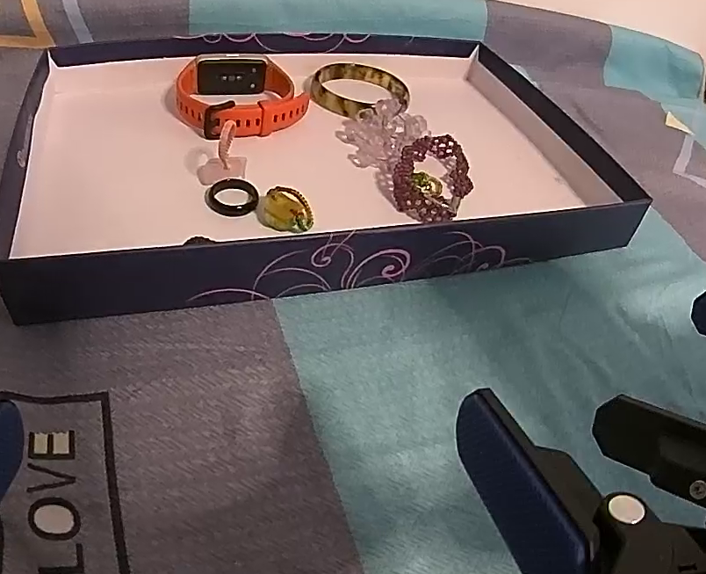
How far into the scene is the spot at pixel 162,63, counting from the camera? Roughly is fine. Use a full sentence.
From the viewpoint of this photo, the spot at pixel 162,63 is 286 millimeters away.
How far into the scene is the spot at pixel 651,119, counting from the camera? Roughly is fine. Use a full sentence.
From the viewpoint of this photo, the spot at pixel 651,119 is 409 millimeters away.
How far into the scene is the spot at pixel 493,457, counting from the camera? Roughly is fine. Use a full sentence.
From the viewpoint of this photo, the spot at pixel 493,457 is 100 millimeters away.
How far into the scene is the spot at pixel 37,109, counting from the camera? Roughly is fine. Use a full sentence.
From the viewpoint of this photo, the spot at pixel 37,109 is 226 millimeters away.
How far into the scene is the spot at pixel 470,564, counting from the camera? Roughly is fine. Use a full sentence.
From the viewpoint of this photo, the spot at pixel 470,564 is 144 millimeters away.
